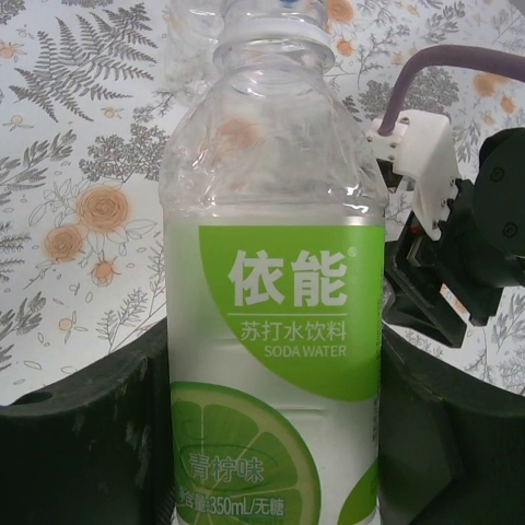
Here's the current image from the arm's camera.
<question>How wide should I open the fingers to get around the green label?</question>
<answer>3.7 centimetres</answer>
